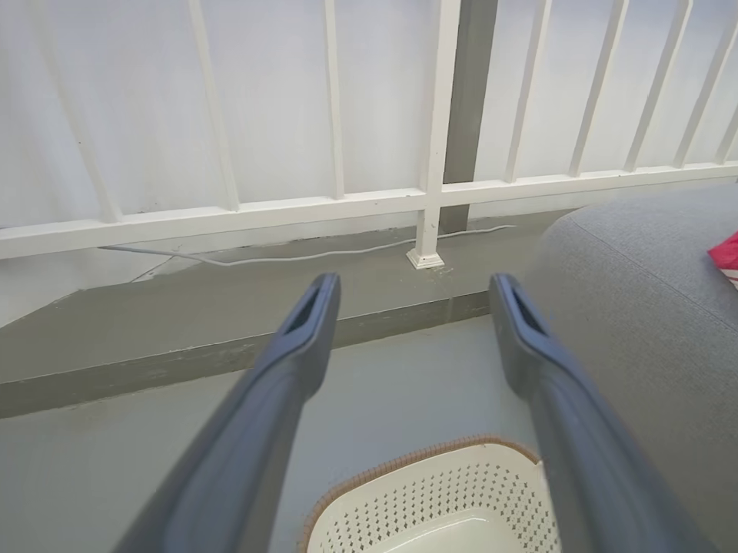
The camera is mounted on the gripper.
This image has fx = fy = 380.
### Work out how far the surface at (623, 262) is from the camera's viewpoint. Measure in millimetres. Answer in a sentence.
The z-distance from the camera to the surface at (623, 262) is 460 mm.

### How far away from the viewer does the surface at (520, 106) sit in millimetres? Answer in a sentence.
From the lens, the surface at (520, 106) is about 752 mm away.

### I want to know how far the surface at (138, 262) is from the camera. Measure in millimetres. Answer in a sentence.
As far as I can tell, the surface at (138, 262) is 846 mm from the camera.

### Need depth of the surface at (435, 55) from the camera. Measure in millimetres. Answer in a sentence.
Measured from the camera, the surface at (435, 55) is 635 mm away.

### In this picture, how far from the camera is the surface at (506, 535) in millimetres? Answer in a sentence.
The depth of the surface at (506, 535) is 475 mm.

